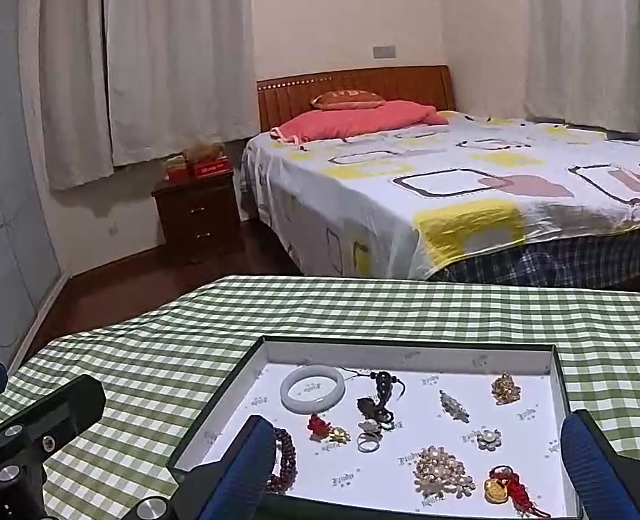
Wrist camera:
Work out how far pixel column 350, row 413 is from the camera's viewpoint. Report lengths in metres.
Approx. 0.398 m.

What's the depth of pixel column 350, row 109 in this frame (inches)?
Approx. 92.4 in.

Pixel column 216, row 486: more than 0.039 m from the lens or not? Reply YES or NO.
YES.

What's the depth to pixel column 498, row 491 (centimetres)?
Approx. 26.8 cm.

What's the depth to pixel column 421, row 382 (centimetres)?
Approx. 42.1 cm.

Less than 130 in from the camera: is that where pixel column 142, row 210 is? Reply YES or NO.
YES.

